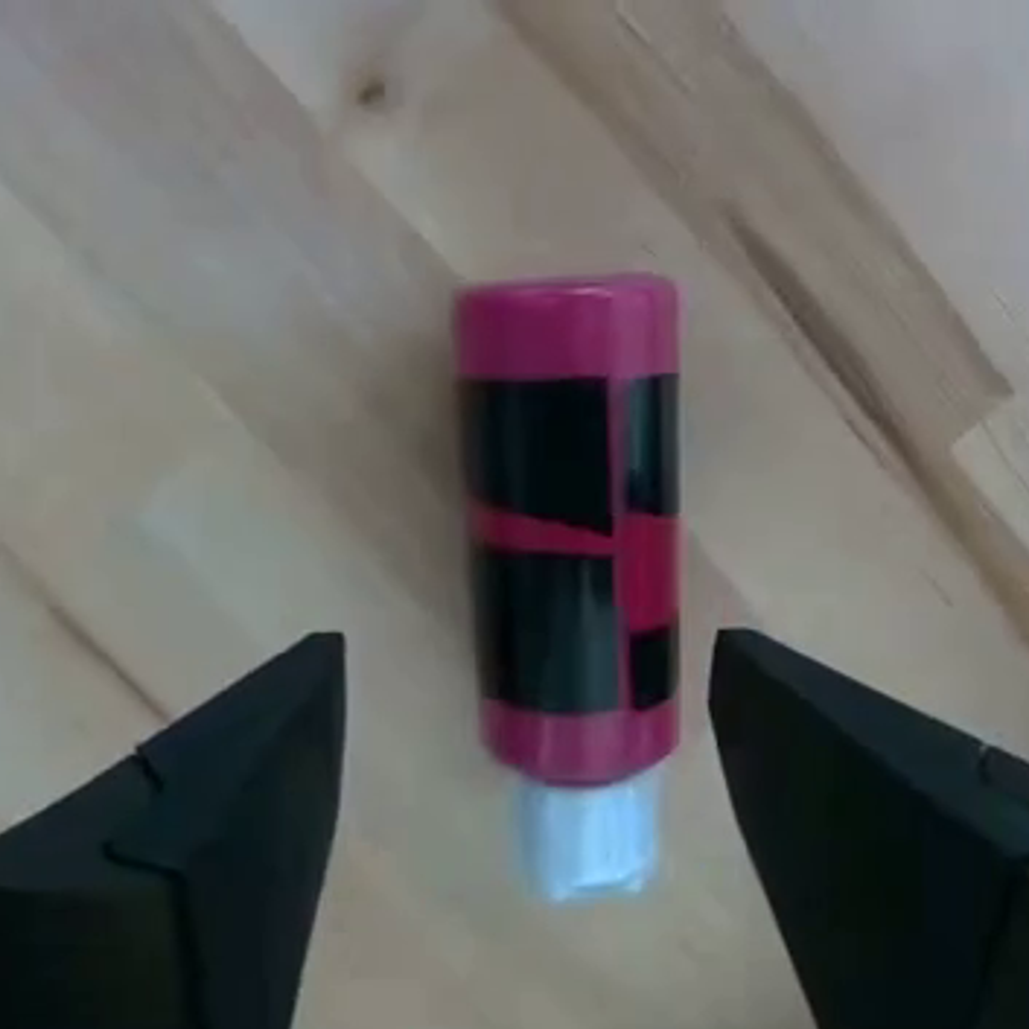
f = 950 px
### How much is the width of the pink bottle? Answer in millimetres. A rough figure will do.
about 31 millimetres

